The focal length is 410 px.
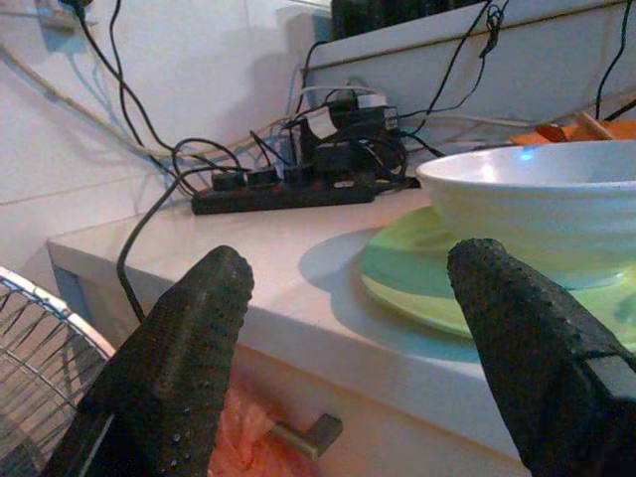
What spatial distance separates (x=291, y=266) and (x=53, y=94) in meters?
0.428

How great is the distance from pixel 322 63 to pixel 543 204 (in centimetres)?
72.6

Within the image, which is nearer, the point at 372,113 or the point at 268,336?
the point at 268,336

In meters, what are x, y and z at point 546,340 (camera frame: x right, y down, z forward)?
(0.037, 0.017, 0.065)

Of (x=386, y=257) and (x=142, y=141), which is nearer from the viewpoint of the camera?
(x=386, y=257)

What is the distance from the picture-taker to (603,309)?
18.3cm

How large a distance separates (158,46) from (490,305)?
0.660m

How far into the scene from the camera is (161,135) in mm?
618

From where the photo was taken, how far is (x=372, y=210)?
476 mm

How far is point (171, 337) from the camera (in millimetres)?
66

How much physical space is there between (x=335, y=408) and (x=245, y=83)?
0.638 metres

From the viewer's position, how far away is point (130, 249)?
42.5 cm

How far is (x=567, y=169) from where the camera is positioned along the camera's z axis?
0.276 m

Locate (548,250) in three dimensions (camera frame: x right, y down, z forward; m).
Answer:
(0.106, 0.006, 0.183)

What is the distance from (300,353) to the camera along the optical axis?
23.2 cm

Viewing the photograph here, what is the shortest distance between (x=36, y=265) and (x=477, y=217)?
558 mm

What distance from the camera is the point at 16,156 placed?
0.490 metres

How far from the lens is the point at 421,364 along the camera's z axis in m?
0.179

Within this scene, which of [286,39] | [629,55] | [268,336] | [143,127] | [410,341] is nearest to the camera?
[410,341]

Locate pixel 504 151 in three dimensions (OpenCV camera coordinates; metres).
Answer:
(0.136, -0.064, 0.292)

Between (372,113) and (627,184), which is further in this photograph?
(372,113)

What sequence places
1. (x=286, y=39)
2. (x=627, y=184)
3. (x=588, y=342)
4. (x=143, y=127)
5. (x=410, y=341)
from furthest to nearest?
(x=286, y=39), (x=143, y=127), (x=410, y=341), (x=627, y=184), (x=588, y=342)

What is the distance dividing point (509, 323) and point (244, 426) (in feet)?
0.832
